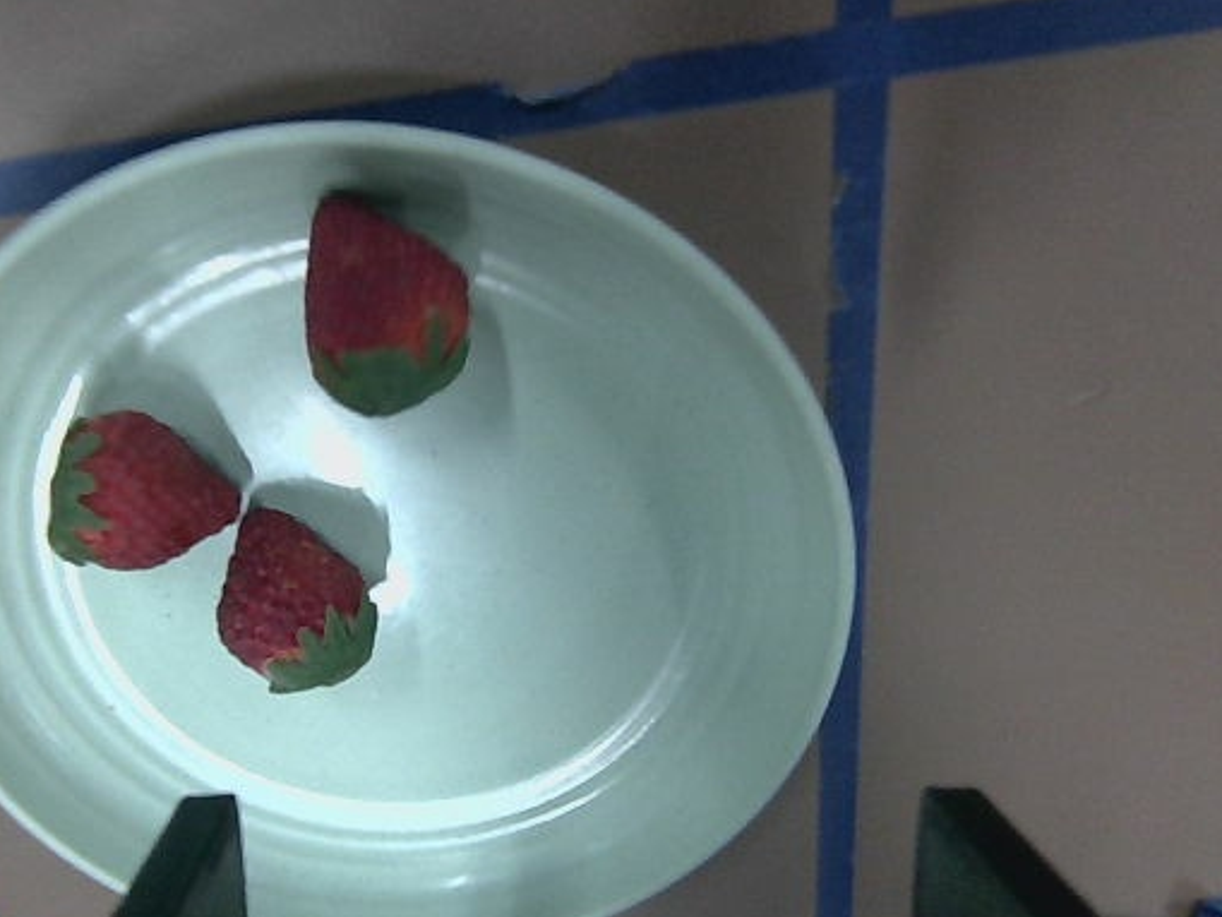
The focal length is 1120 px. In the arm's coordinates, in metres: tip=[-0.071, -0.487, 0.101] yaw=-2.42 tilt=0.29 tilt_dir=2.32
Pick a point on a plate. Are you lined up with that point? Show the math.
Plate: at (603, 531)
Where the gripper would land: (555, 529)
Gap right in the picture ≈ 0.010 m
Gap up in the picture ≈ -0.001 m
Picture right, in the arm's axes = (cos(yaw), sin(yaw)) = (cos(-2.42), sin(-2.42)) = (-0.751, -0.661)
Picture up, in the arm's axes = (-sin(yaw), cos(yaw)) = (0.661, -0.751)
Move = gap right × picture right + gap up × picture up = 0.010 × (-0.751, -0.661) + (-0.001) × (0.661, -0.751) = (-0.008, -0.006) m
Goal = tip + move = (-0.071, -0.487) + (-0.008, -0.006) = (-0.079, -0.493) m
Length of the move = √((-0.008)² + (-0.006)²) = 0.010 m
Lined up (within 0.02 m)? 0.010 < 0.02, so yes
